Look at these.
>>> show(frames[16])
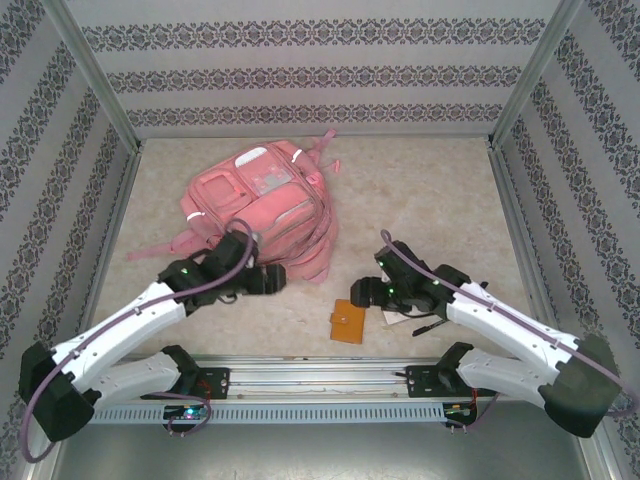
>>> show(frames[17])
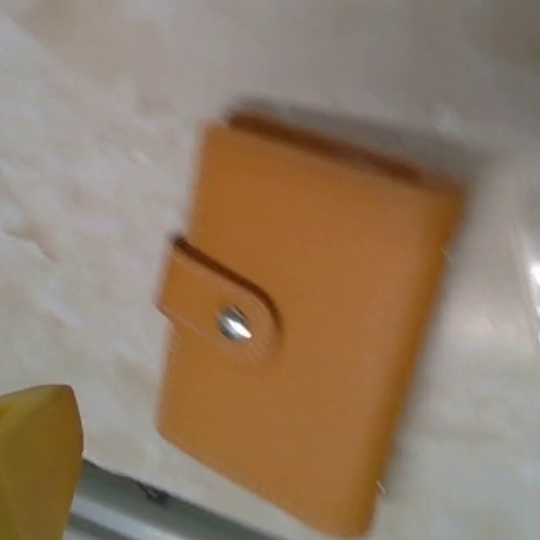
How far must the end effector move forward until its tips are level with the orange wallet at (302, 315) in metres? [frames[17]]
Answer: Close to 0.071 m.
